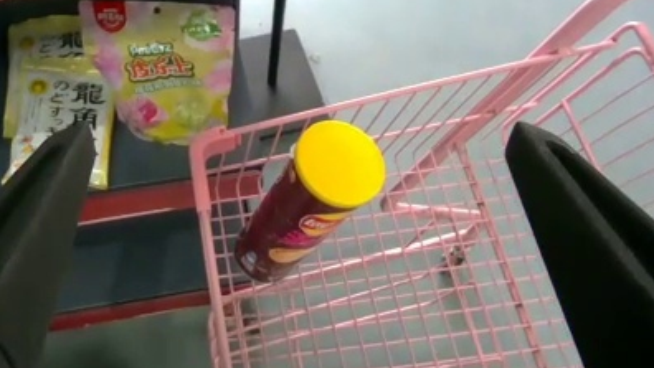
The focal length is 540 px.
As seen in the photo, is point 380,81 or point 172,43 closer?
point 172,43

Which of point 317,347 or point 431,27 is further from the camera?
point 431,27

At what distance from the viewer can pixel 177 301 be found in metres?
1.019

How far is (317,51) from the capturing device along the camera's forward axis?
1496mm

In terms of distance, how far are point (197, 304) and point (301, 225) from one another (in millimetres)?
714

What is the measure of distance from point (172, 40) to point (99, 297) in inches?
23.83

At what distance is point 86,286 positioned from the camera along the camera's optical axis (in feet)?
3.200

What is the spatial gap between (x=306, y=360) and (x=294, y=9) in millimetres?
964

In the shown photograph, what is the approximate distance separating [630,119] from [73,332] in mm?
1448

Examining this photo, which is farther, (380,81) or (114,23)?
(380,81)

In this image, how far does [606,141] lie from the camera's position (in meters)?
1.481

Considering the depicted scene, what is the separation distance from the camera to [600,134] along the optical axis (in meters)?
1.475

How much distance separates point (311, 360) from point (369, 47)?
860 mm

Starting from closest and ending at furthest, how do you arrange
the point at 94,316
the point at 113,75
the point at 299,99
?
1. the point at 113,75
2. the point at 94,316
3. the point at 299,99

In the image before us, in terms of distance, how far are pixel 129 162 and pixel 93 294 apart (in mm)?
420

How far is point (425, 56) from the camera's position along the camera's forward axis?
1535 mm

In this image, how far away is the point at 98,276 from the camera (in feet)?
3.228

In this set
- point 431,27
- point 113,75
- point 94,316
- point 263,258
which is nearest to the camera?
point 263,258

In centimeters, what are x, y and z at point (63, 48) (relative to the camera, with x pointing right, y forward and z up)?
(-36.7, 70.3, 18.8)

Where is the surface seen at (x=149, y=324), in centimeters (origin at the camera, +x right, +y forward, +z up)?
(-36.8, 108.6, -29.0)

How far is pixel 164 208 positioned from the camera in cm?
69.5

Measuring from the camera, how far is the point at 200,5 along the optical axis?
56.3cm

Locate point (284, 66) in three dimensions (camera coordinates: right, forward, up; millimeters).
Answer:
(-108, 1309, 285)
